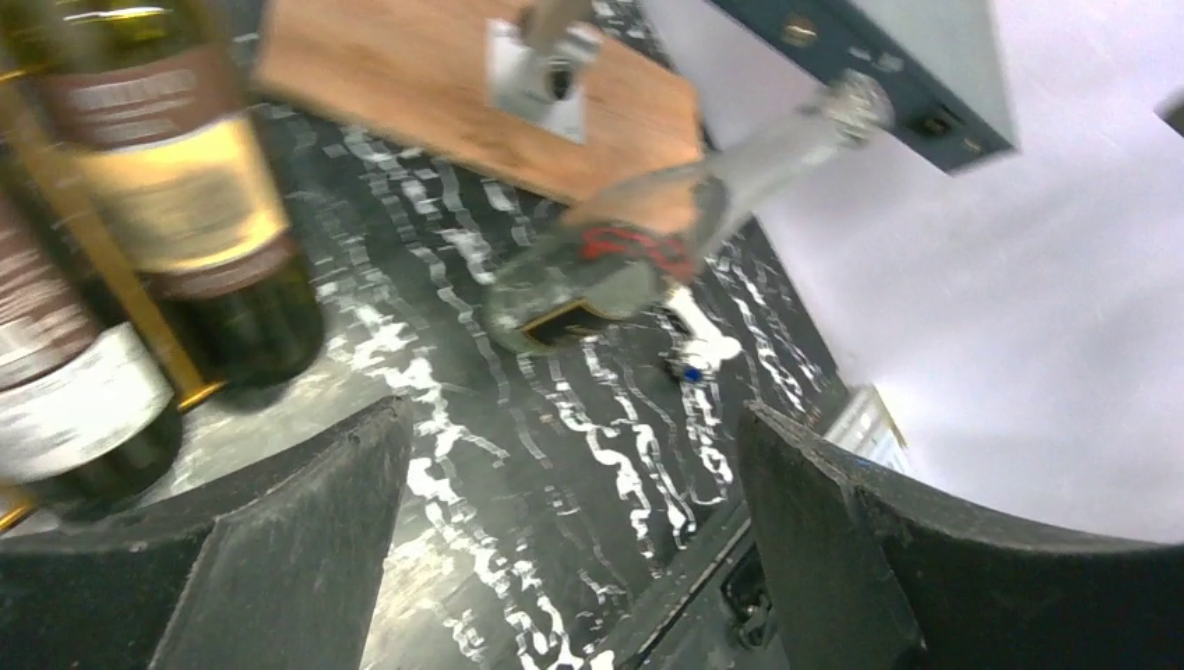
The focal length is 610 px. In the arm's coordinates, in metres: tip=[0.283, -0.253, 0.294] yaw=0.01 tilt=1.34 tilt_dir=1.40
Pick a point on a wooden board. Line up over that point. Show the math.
Wooden board: pixel (376, 62)
Where the gripper would land: (301, 517)
Gap right in the image ≈ -0.010 m (measured in the arm's xy plane; from this camera angle, the point appears right of the landing spot)
Gap up in the image ≈ 0.335 m
Image right, in the arm's axes = (cos(yaw), sin(yaw)) = (cos(0.01), sin(0.01)) = (1.000, 0.010)
Image up, in the arm's axes = (-sin(yaw), cos(yaw)) = (-0.010, 1.000)
Move = gap right * image right + gap up * image up = -0.010 * (1.000, 0.010) + 0.335 * (-0.010, 1.000) = (-0.013, 0.335) m
Target = tip + move = (0.283, -0.253) + (-0.013, 0.335) = (0.270, 0.082) m
Distance to move = sqrt((-0.013)^2 + 0.335^2) = 0.335 m
Lined up already (within 0.02 m)? 0.335 >= 0.02, so no
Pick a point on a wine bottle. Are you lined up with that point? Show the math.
Wine bottle: pixel (92, 432)
Where the gripper would land: (301, 517)
Gap right in the image ≈ -0.104 m
Gap up in the image ≈ 0.018 m
Image right, in the arm's axes = (cos(yaw), sin(yaw)) = (cos(0.01), sin(0.01)) = (1.000, 0.010)
Image up, in the arm's axes = (-sin(yaw), cos(yaw)) = (-0.010, 1.000)
Move = gap right * image right + gap up * image up = -0.104 * (1.000, 0.010) + 0.018 * (-0.010, 1.000) = (-0.104, 0.017) m
Target = tip + move = (0.283, -0.253) + (-0.104, 0.017) = (0.179, -0.236) m
Distance to move = sqrt((-0.104)^2 + 0.017^2) = 0.105 m
Lined up (within 0.02 m)? 0.105 >= 0.02, so no
